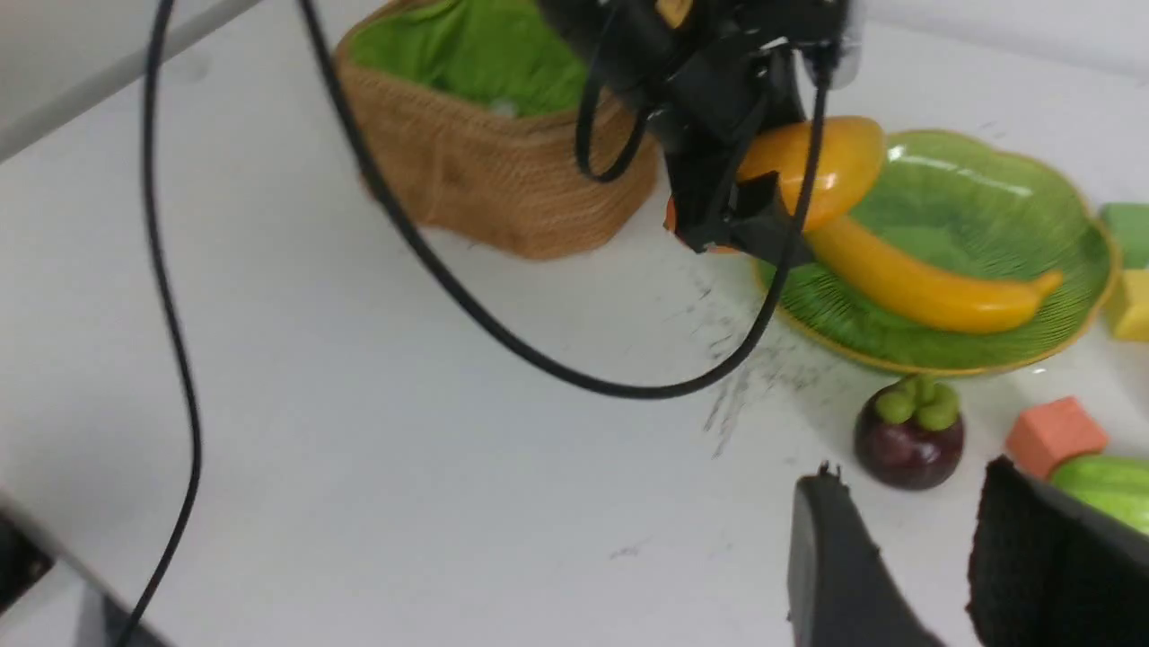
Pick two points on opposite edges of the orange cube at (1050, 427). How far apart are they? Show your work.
Physical span ~ 3.6 cm
Endpoints: (1039, 405), (1065, 459)
Span in the image = sqrt((1065 - 1039)**2 + (459 - 405)**2) = 60 px
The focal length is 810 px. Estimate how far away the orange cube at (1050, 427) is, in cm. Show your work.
Distance from the camera = focal length * physical span / span in the image = 810 * 3.6 / 60 = 48.6 cm
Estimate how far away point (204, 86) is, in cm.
94.8
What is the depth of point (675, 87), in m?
0.371
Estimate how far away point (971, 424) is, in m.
0.532
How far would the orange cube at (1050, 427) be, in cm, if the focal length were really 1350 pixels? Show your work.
Distance from the camera = focal length * physical span / span in the image = 1350 * 3.6 / 60 = 81.0 cm
